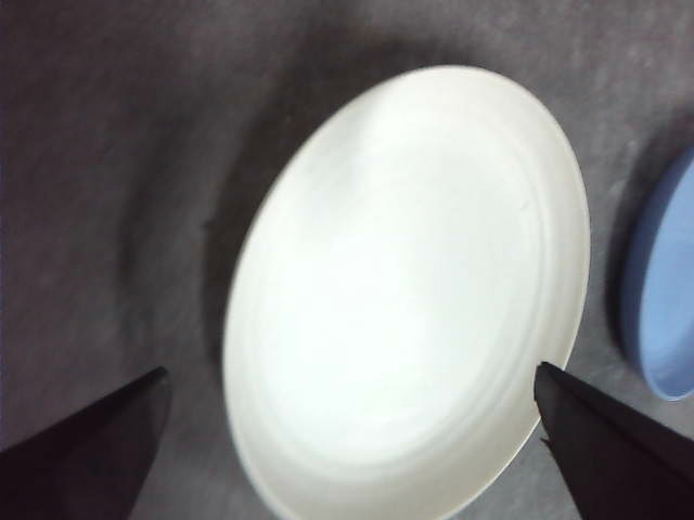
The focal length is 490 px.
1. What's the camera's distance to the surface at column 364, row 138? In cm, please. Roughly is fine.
19cm
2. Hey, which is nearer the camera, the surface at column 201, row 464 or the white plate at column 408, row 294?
The surface at column 201, row 464
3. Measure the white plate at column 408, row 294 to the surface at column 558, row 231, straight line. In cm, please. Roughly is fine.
10cm
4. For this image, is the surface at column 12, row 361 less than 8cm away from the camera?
No
